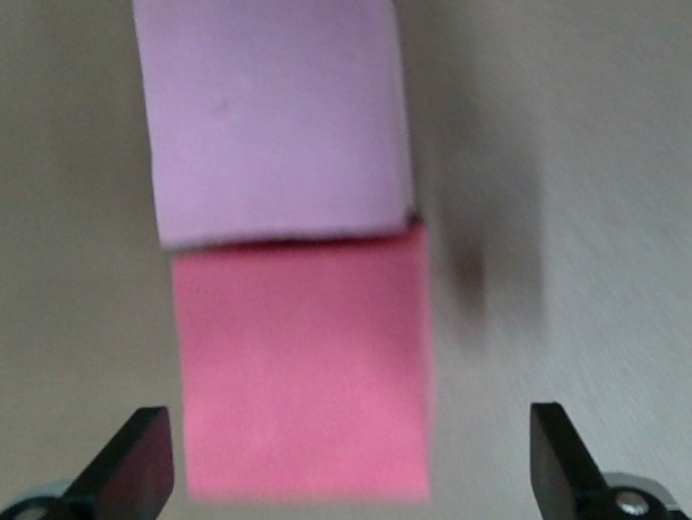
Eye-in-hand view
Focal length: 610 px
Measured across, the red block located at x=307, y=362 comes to 5.9 cm.
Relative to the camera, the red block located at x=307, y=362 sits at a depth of 14.4 cm.
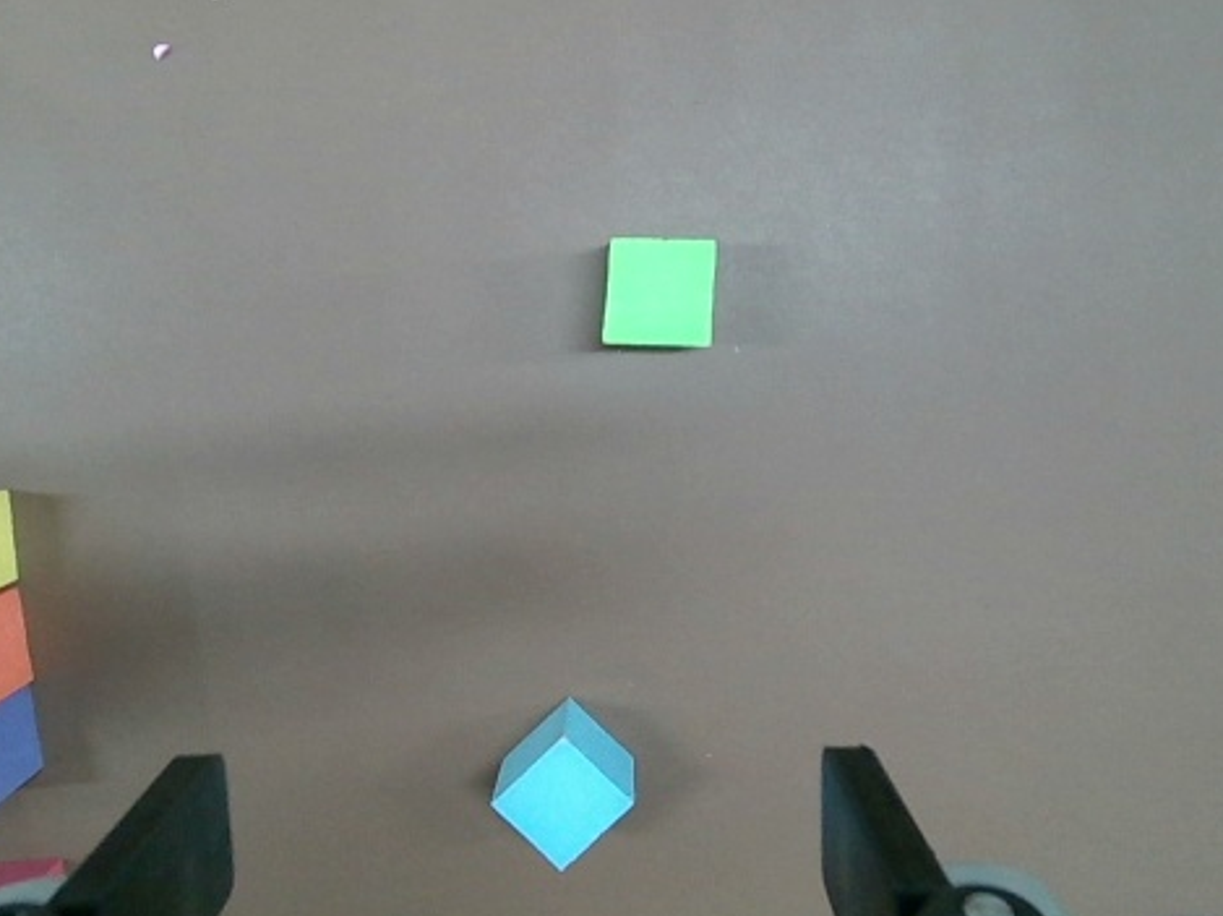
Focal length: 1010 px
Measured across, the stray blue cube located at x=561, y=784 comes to 8.1 cm.
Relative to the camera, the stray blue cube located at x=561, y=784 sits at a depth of 58.5 cm.
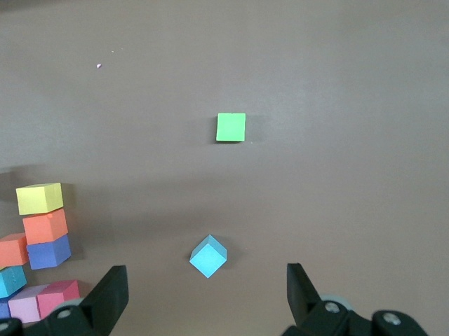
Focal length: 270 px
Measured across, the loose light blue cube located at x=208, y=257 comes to 7.5 cm.
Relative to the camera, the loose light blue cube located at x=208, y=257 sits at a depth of 60.6 cm.
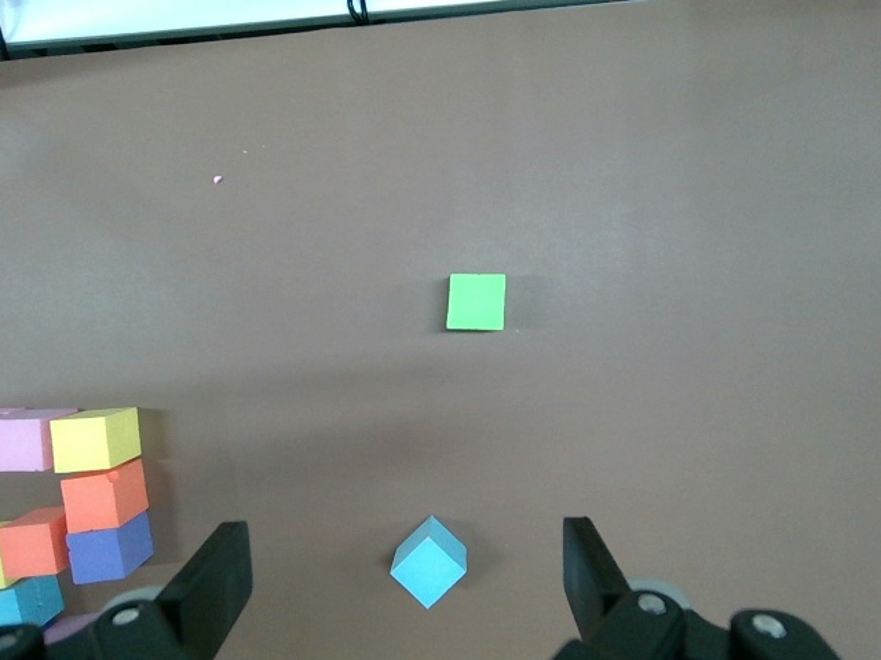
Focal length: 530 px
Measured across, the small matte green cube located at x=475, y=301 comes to 6.1 cm.
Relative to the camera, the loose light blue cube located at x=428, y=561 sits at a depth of 58.1 cm.
